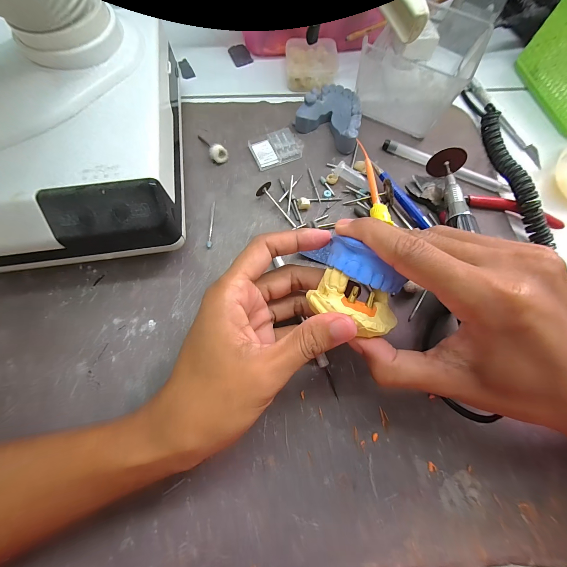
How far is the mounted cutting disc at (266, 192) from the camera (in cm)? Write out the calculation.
Endpoints: (265, 182), (293, 228)
True size: about 4.8 cm
Size in the image = sqrt((293 - 265)^2 + (228 - 182)^2) = 54 px
Focal length: about 260 px
Distance from the camera = focal length * true size / size in the image = 260 * 4.8 / 54 = 23.1 cm
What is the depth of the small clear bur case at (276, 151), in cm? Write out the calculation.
Endpoints: (253, 157), (301, 140)
True size: about 5.0 cm
Size in the image = sqrt((301 - 253)^2 + (157 - 140)^2) = 51 px
Distance from the camera = focal length * true size / size in the image = 260 * 5.0 / 51 = 25.5 cm
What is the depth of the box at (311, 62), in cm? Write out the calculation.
Endpoints: (303, 38), (303, 92)
True size: about 5.9 cm
Size in the image = 92 - 38 = 54 px
Distance from the camera = focal length * true size / size in the image = 260 * 5.9 / 54 = 28.4 cm
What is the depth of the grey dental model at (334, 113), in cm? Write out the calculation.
Endpoints: (299, 107), (358, 136)
True size: about 6.5 cm
Size in the image = sqrt((358 - 299)^2 + (136 - 107)^2) = 66 px
Distance from the camera = focal length * true size / size in the image = 260 * 6.5 / 66 = 25.6 cm
